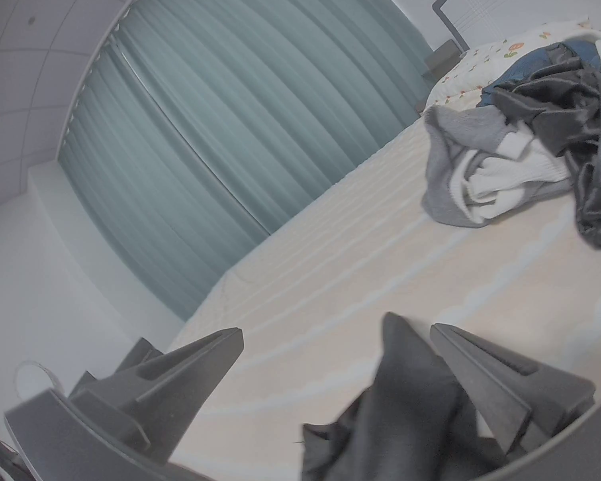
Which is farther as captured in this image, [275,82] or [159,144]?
[159,144]

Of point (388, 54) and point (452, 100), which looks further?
point (388, 54)

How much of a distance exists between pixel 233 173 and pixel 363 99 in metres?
0.997

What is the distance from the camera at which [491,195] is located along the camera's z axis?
0.133m

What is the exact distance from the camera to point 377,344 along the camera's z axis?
16.3 cm

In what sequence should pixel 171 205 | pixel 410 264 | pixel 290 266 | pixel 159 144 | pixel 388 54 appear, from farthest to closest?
pixel 171 205
pixel 159 144
pixel 388 54
pixel 290 266
pixel 410 264

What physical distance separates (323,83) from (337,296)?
51.53 inches

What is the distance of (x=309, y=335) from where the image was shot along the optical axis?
9.59 inches

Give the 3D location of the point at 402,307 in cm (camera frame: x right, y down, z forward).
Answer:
(9.2, 6.4, 17.2)

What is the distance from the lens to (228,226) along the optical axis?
5.220ft

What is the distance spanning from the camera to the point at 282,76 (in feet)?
3.517

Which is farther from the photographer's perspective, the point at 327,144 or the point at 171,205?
the point at 171,205

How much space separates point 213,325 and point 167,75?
5.686ft

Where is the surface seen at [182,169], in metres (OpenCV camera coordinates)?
(-0.921, -0.525, 1.443)

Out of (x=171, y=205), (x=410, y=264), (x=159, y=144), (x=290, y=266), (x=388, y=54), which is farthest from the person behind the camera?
(x=171, y=205)

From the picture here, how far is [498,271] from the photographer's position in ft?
0.379

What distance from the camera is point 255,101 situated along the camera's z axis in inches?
45.89

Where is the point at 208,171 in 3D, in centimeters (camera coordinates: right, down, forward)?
(-68.2, -48.8, 142.1)

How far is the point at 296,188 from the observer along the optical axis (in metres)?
1.382

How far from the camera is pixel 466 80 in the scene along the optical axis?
1.386 ft

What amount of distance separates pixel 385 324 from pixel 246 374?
0.737 ft

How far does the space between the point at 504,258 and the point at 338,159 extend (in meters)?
1.262

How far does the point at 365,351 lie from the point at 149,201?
2060 mm
